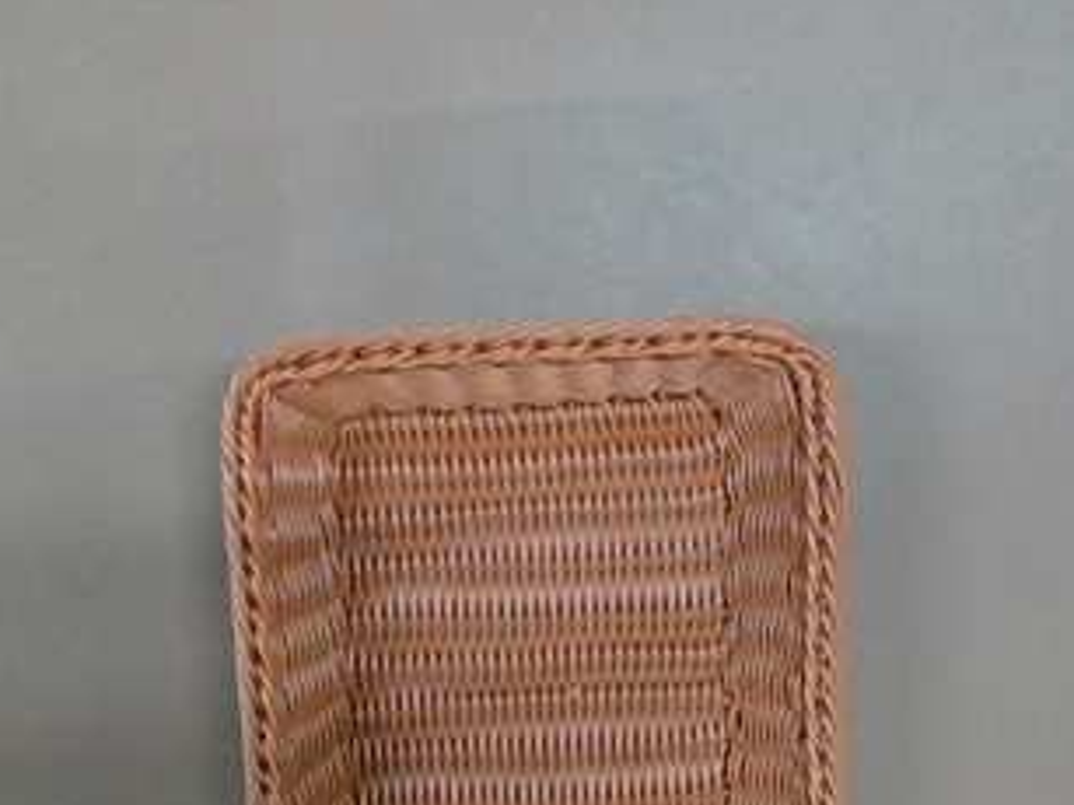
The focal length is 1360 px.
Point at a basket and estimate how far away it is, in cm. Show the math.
Position in the image: (540, 719)
Opposite edges: (246, 742), (840, 714)
Size in pixels = √((840 - 246)² + (742 - 714)²) = 595 px
True size ≈ 24.1 cm
Depth = focal length × true size / size in pixels = 1360 × 24.1 / 595 = 55.1 cm
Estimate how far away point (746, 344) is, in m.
0.535
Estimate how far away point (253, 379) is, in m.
0.528
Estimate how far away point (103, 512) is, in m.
0.590
